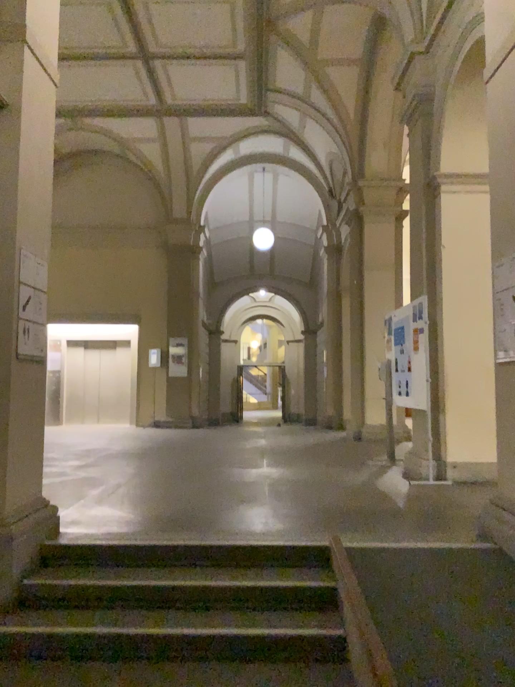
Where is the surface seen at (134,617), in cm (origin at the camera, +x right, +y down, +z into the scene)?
(-66, 152, 311)

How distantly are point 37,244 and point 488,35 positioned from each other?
3271 millimetres

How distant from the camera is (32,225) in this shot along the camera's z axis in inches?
137

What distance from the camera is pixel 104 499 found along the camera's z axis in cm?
486

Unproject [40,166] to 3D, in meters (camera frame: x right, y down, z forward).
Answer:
(-1.36, -1.07, 3.61)

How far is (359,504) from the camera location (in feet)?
16.1

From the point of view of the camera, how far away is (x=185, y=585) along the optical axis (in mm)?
3402

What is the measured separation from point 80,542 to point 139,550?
42cm

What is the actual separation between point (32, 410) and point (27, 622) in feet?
3.85

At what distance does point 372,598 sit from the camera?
2.82m

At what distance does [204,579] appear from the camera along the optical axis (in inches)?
136

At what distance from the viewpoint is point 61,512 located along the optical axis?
4.50m

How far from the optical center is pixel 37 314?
11.6ft

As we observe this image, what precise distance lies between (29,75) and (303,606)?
3.60 metres

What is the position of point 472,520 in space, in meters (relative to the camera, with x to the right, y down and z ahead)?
(1.48, 1.27, 3.94)

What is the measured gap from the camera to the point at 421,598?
2.84 m

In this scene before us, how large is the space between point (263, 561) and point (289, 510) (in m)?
1.17

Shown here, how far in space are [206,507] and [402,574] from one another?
2.04 metres
